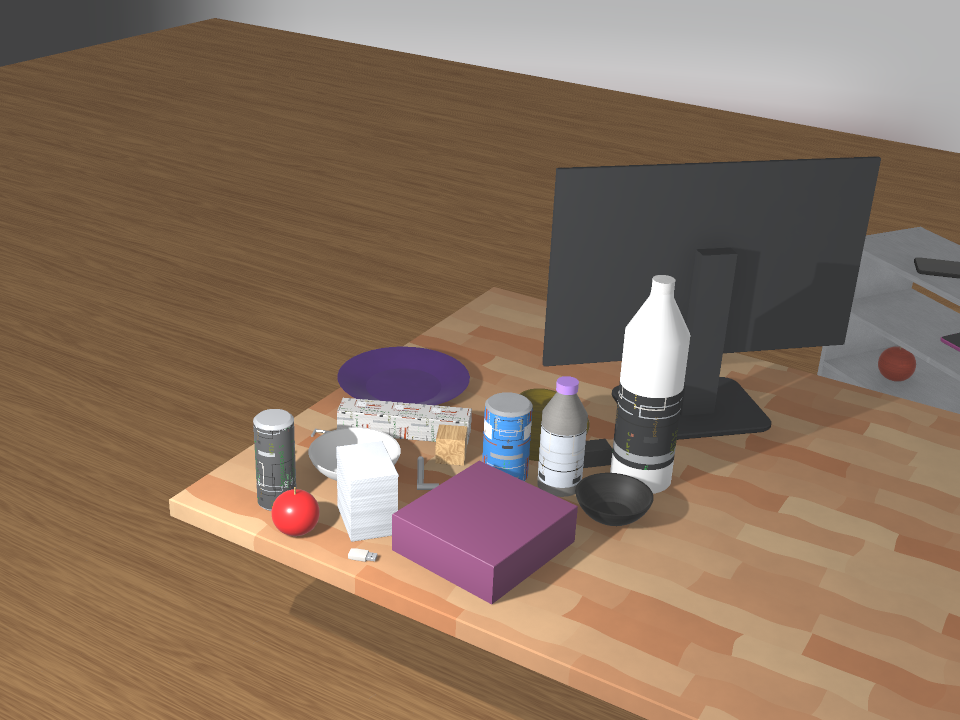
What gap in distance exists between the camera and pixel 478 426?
185.5 cm

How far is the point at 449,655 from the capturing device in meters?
2.362

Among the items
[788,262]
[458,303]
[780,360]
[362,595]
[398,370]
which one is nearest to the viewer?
[362,595]

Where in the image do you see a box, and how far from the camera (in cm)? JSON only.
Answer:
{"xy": [484, 530], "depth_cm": 151.2}

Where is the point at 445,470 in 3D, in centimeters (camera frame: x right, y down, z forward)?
(-5.0, 15.9, 174.0)

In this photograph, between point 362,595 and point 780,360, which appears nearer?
point 362,595

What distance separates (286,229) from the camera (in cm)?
435.3

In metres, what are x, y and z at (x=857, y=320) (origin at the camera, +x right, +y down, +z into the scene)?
(0.783, -0.082, 2.504)

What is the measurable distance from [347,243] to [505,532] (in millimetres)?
2860

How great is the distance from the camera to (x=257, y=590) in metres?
2.518

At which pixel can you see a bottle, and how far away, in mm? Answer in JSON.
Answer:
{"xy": [562, 440], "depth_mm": 1649}

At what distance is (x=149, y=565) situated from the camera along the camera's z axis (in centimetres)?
257.8

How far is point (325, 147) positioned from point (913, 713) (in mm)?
4273

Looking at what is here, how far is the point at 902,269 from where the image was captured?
2.369 metres

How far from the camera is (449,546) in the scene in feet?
4.876

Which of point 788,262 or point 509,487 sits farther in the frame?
point 788,262

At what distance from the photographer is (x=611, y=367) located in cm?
204.9

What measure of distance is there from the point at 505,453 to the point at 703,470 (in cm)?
30.8

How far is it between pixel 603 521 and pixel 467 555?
22.7cm
